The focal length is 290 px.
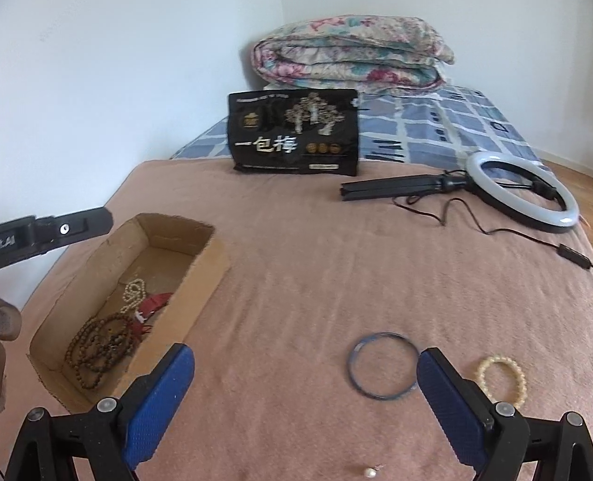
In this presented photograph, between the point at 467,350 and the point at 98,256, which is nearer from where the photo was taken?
the point at 467,350

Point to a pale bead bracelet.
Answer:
[502, 379]

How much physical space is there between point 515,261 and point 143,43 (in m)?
0.916

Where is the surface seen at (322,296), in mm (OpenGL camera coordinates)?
(29, -61, -310)

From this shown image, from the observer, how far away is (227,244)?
39.3 cm

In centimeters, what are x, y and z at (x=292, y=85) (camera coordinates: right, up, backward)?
(-1.7, 60.7, -100.4)

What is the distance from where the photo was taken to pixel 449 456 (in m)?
0.162

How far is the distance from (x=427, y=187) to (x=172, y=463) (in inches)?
19.28

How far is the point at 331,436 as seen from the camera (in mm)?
197

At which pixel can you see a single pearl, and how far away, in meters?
[369,472], 0.164 meters

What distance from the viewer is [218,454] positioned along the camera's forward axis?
0.191 m

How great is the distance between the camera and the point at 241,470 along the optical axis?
0.590ft

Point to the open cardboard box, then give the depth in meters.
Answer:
(203,277), 0.301 meters

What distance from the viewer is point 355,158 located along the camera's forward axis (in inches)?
18.30

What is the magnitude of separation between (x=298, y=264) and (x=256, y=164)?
0.248 m

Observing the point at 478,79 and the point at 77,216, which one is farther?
the point at 478,79

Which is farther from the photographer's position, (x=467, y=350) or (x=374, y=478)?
(x=467, y=350)

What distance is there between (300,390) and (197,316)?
5.68 inches

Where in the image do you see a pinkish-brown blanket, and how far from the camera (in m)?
[324,277], 0.329 m

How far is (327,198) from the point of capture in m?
0.446

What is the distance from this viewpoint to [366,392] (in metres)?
0.221
